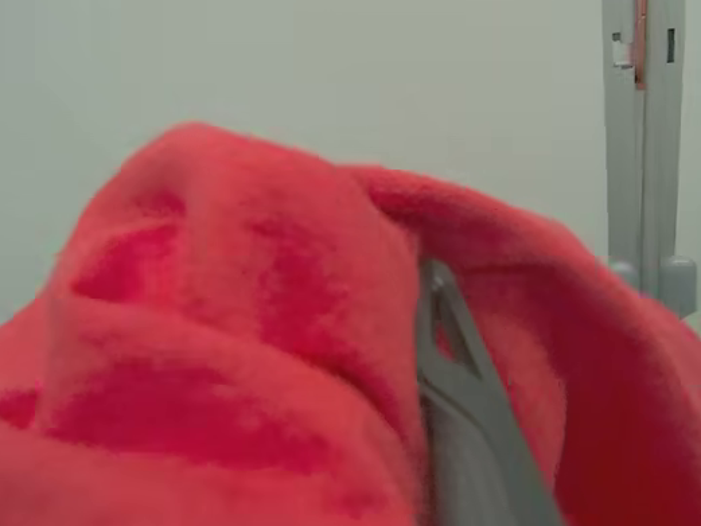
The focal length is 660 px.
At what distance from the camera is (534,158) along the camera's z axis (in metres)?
0.72

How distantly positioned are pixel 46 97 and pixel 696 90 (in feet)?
2.35

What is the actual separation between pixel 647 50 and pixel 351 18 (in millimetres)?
313

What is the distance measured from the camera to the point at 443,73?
0.70 m

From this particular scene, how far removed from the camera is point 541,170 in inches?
28.68

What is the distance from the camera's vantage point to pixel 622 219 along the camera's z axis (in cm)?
74.5

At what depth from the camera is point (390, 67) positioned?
69.9 centimetres

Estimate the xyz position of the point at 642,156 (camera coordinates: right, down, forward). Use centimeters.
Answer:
(32.4, -11.8, 71.4)

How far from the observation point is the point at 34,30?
720mm

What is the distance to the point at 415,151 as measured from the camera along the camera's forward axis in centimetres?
73.0

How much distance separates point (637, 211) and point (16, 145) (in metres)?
0.72

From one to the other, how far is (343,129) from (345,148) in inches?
0.98

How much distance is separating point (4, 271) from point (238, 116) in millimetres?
379

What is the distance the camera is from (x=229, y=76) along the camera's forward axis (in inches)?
28.37

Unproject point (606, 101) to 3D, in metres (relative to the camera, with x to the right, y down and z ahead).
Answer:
(0.276, -0.174, 0.693)

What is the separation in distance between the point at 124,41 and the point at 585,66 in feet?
1.64

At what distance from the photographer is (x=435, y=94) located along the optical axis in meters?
0.71

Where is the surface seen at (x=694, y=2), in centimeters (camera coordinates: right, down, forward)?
(34.9, -26.4, 63.6)
